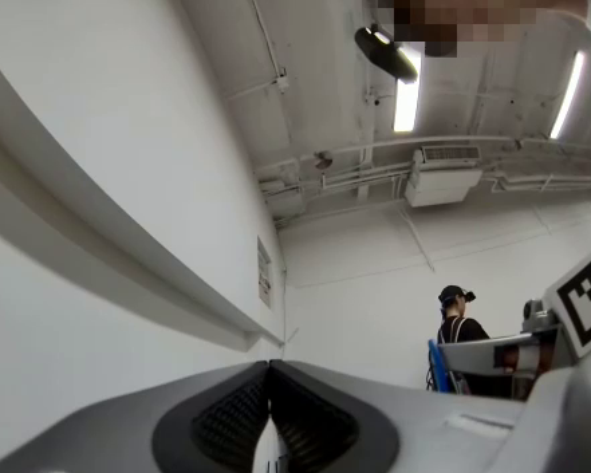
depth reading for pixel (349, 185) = 2.45 meters
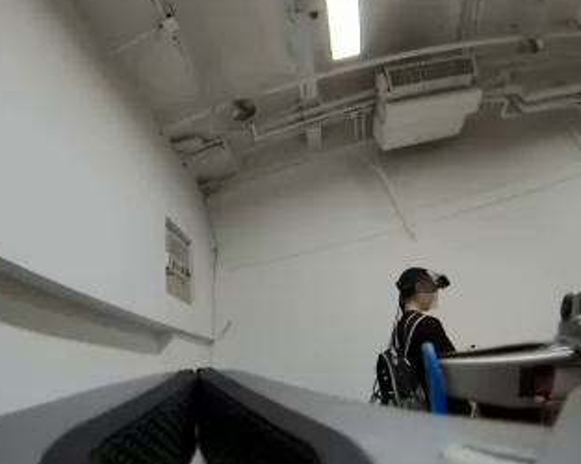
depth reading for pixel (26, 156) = 0.64 meters
